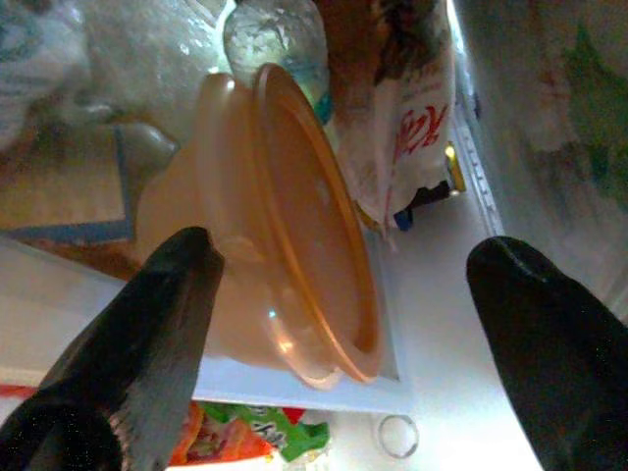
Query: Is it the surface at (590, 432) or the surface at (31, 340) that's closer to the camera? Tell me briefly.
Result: The surface at (590, 432) sits closer.
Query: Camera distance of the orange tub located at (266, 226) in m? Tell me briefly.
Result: Depth: 0.110 m.
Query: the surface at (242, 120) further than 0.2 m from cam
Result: no
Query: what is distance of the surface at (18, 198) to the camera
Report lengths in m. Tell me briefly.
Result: 0.230 m from the camera.
